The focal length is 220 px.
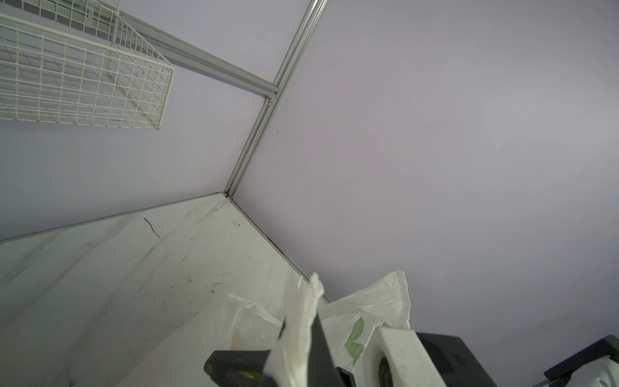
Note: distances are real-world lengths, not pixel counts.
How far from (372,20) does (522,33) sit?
0.316 meters

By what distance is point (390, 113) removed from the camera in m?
0.586

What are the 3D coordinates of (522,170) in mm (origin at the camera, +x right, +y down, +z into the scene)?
(473, -48, 498)

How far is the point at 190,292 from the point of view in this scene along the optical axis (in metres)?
0.473

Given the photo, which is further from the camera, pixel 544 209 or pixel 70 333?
pixel 544 209

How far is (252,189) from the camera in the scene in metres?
0.810

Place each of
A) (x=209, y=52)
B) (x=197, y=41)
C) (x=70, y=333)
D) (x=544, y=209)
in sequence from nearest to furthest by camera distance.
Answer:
(x=70, y=333)
(x=197, y=41)
(x=209, y=52)
(x=544, y=209)

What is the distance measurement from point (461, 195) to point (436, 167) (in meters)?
0.085

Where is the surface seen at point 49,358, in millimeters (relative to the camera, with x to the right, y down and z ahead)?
(-364, 216, 297)

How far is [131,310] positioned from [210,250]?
0.686 ft

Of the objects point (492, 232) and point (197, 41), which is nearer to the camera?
point (197, 41)

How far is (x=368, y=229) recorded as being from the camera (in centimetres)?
66.0

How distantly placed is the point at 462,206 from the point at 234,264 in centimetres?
60.5

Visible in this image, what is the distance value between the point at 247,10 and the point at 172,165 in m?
0.392

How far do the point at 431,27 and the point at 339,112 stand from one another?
0.277m

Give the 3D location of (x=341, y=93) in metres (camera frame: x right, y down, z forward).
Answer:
(0.092, -0.270, 0.627)

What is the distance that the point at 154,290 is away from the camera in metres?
0.436

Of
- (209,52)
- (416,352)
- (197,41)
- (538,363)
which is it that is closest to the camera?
(416,352)

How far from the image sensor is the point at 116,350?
1.122 feet

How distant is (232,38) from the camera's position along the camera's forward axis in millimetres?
479

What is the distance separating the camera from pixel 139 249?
47.7 centimetres

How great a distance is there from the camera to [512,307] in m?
0.551

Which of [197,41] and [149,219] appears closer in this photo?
[197,41]
